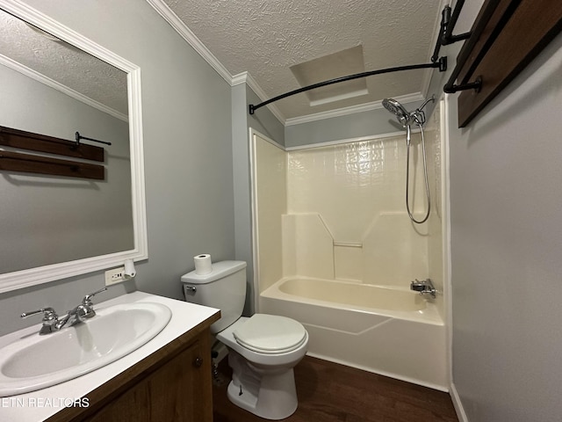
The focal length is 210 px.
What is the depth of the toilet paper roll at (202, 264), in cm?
131.7
